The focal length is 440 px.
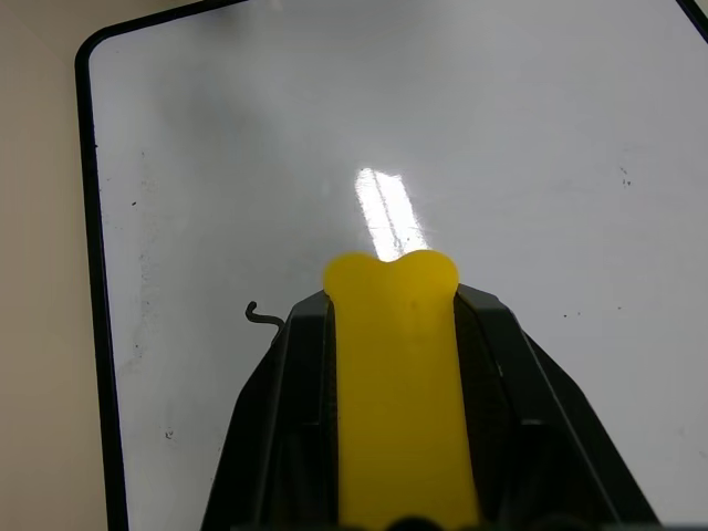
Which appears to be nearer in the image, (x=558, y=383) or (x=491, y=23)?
(x=558, y=383)

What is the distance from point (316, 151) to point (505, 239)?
0.075m

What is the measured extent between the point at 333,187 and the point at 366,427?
9.9cm

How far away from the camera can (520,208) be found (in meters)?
0.152

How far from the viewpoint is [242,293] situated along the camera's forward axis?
0.148m

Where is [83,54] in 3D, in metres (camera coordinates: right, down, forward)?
(-0.106, -0.084, 0.172)

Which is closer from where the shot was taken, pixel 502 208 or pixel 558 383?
pixel 558 383

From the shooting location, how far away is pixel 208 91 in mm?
171

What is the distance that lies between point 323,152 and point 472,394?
113 mm

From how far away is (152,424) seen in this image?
0.445 feet

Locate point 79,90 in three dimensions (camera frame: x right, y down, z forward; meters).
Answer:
(-0.105, -0.068, 0.168)

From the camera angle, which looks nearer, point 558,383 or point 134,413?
point 558,383

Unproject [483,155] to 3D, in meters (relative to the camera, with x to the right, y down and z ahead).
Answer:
(0.049, -0.040, 0.158)

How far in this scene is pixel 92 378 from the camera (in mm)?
139

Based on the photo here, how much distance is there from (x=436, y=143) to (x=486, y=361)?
0.358 feet

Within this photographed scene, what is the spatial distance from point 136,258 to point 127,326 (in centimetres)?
2.4

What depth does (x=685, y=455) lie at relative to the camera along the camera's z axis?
4.96 inches

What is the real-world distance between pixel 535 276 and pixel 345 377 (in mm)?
90

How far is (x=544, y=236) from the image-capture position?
14.8cm

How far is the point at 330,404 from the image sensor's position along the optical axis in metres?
0.067

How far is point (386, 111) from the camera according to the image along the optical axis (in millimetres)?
166
